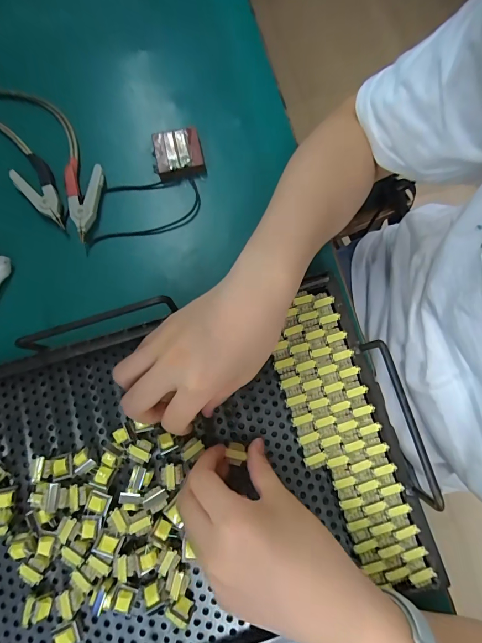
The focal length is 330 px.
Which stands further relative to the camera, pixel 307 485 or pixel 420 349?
pixel 420 349

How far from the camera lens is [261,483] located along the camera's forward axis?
0.242m

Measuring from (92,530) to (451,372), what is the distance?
1.275 feet

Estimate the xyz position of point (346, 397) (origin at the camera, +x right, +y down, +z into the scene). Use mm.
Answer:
(92, 66, 287)

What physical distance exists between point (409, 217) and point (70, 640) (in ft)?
1.830

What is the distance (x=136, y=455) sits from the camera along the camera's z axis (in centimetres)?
27.5

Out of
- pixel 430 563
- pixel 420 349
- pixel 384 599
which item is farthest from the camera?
pixel 420 349

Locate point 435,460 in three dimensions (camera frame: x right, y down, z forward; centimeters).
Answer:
(23.7, 17.0, 40.5)

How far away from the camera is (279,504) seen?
226mm

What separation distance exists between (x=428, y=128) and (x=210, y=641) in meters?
0.435

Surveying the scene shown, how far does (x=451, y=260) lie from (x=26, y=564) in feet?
1.455

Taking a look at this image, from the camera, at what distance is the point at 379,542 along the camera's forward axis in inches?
10.50

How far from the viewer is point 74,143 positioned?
0.356 metres

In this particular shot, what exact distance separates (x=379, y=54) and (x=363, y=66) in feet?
0.043

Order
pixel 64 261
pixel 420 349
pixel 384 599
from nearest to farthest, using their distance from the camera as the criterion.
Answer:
pixel 384 599 → pixel 64 261 → pixel 420 349

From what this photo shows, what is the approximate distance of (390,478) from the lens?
27.5cm

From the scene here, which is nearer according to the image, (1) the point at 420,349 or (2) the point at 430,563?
(2) the point at 430,563

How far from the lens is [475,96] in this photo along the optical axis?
213 mm

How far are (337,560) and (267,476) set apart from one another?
6.7 centimetres

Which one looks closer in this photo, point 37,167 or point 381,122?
point 381,122

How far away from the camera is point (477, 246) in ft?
0.926

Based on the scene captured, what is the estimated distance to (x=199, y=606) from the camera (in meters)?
0.271

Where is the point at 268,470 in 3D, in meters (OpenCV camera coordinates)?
(0.021, 0.114, 0.254)
